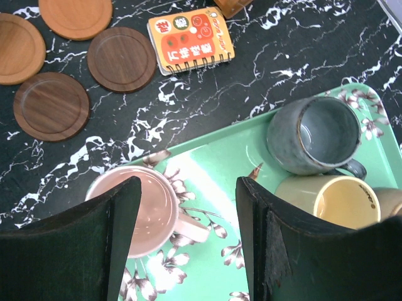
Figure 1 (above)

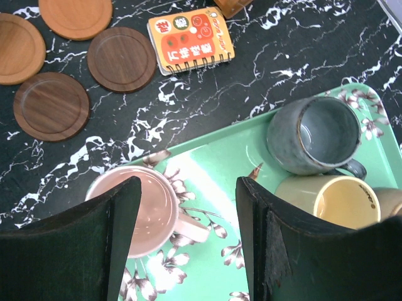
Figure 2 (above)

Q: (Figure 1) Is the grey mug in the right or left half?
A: Right.
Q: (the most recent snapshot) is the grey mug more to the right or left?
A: Right.
